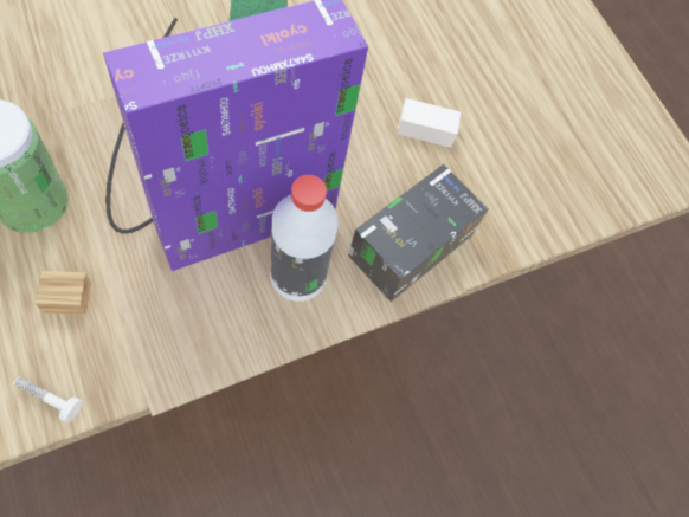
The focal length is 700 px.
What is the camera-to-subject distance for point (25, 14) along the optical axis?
0.894 meters

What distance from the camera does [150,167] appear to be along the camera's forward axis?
580 millimetres

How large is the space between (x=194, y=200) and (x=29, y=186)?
0.176 meters

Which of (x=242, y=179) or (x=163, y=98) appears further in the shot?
(x=242, y=179)

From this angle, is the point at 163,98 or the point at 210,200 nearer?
the point at 163,98

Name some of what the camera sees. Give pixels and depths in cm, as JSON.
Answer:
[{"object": "jar", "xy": [8, 165], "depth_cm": 66.1}, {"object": "block", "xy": [63, 292], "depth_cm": 72.0}, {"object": "box", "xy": [416, 232], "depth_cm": 74.5}]

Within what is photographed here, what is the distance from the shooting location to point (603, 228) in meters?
0.856

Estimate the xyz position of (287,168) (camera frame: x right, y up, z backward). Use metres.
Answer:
(-0.055, 0.087, -0.676)

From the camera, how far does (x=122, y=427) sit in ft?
5.032

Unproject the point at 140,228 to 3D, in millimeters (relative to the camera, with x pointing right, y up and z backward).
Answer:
(-226, 33, -784)

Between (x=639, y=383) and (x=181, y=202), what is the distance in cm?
141.5

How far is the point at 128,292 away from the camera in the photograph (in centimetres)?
75.6

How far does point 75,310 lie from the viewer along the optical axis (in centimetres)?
73.2

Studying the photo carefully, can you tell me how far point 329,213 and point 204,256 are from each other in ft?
0.623

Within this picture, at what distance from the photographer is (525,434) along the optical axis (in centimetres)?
162.0

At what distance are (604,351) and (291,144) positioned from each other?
1333mm

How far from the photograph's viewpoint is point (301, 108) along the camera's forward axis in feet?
1.952

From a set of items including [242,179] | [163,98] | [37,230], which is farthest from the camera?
[37,230]
